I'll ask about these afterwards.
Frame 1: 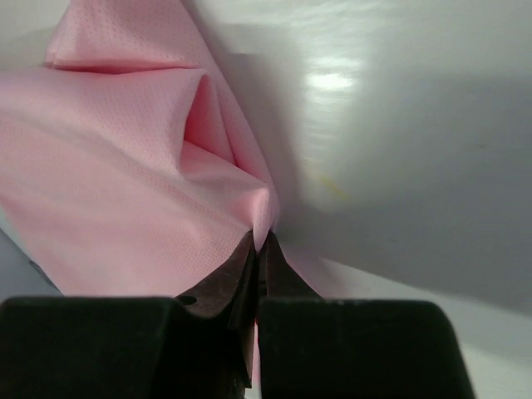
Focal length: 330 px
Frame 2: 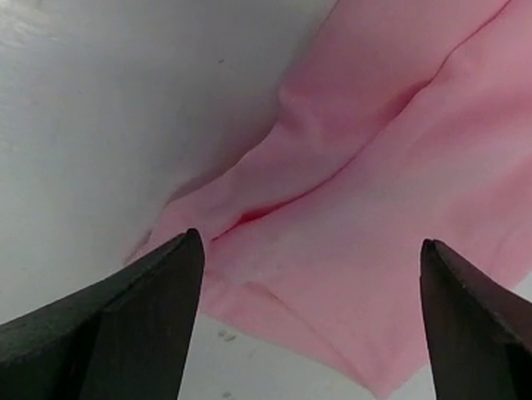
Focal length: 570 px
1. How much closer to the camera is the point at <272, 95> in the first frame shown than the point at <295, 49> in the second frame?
8.9 centimetres
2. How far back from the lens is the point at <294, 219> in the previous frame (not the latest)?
about 13.2 centimetres
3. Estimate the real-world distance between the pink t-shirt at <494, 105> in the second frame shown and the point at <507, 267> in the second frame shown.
about 9.4 centimetres
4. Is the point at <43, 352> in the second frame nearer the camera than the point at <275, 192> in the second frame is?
yes
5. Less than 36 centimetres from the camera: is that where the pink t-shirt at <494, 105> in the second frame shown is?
yes
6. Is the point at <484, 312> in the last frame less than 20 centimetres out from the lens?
yes
